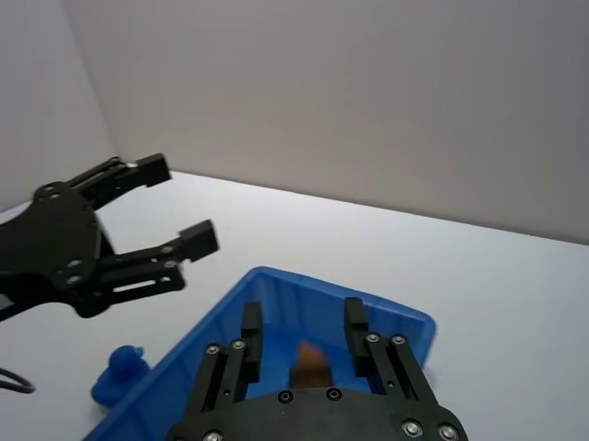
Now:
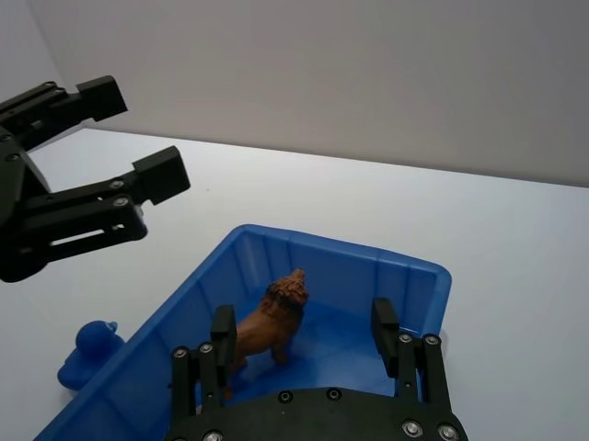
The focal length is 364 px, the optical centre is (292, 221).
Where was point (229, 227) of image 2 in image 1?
[246, 268]
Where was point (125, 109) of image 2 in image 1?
[170, 178]
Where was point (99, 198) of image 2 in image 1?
[154, 260]
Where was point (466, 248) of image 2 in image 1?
[460, 297]
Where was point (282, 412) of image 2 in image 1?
on the gripper
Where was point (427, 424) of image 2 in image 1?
on the gripper
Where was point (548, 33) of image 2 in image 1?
[535, 108]
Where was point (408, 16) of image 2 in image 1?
[412, 86]
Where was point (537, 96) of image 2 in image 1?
[529, 160]
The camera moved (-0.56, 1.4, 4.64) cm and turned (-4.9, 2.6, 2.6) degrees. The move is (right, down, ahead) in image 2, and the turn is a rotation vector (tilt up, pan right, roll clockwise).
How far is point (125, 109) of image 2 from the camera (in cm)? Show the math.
Same point in image 1: (170, 178)
Lens distortion: small
Without the rotation = (170, 178) rotated by (4.9, -2.6, -2.6) degrees = (147, 151)
Shift in y = 151 − 109 = 42 px
Pixels from centre = 151 − 221 = -70 px
Depth = (focal length × move down − pixels from centre × move ahead) / shift = (364 × 1.4 − (-70) × 4.64) / 42 = (509.6 − (-324.8)) / 42 = 834.4 / 42 = 19.9 cm
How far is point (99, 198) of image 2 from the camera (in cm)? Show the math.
Same point in image 1: (154, 260)
Lens distortion: small
Without the rotation = (154, 260) rotated by (4.9, -2.6, -2.6) degrees = (137, 236)
Shift in x = 137 − 99 = 38 px
Pixels from centre = 137 − 292 = -155 px
Depth = (focal length × move right − pixels from centre × move ahead) / shift = (364 × (-0.56) − (-155) × 4.64) / 38 = (-203.84 − (-719.2)) / 38 = 515.36 / 38 = 13.6 cm
